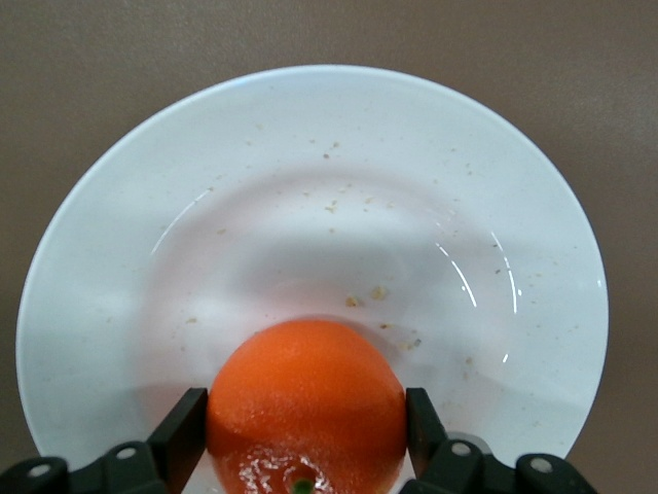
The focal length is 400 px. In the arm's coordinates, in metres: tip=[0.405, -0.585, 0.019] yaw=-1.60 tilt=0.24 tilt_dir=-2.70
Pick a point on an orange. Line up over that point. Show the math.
Orange: at (303, 396)
Spot straight below the gripper: (307, 402)
Gap right in the image ≈ -0.002 m
Gap up in the image ≈ 0.024 m
Image right, in the arm's axes = (cos(yaw), sin(yaw)) = (cos(-1.60), sin(-1.60)) = (-0.029, -1.000)
Image up, in the arm's axes = (-sin(yaw), cos(yaw)) = (1.000, -0.029)
Move = gap right × image right + gap up × image up = -0.002 × (-0.029, -1.000) + 0.024 × (1.000, -0.029) = (0.024, 0.001) m
New position = tip + move = (0.405, -0.585) + (0.024, 0.001) = (0.429, -0.584) m
Distance to move = √(0.024² + 0.001²) = 0.024 m
Lined up to begin with (within 0.02 m)? 0.024 ≥ 0.02, so no
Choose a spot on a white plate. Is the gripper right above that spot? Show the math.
White plate: at (309, 176)
Spot straight below the gripper: (307, 402)
Gap right in the image ≈ 0.005 m
Gap up in the image ≈ 0.089 m
Image right, in the arm's axes = (cos(yaw), sin(yaw)) = (cos(-1.60), sin(-1.60)) = (-0.029, -1.000)
Image up, in the arm's axes = (-sin(yaw), cos(yaw)) = (1.000, -0.029)
Move = gap right × image right + gap up × image up = 0.005 × (-0.029, -1.000) + 0.089 × (1.000, -0.029) = (0.089, -0.008) m
New position = tip + move = (0.405, -0.585) + (0.089, -0.008) = (0.494, -0.593) m
Distance to move = √(0.089² + (-0.008)²) = 0.089 m
Lined up (within 0.02 m)? 0.089 ≥ 0.02, so no
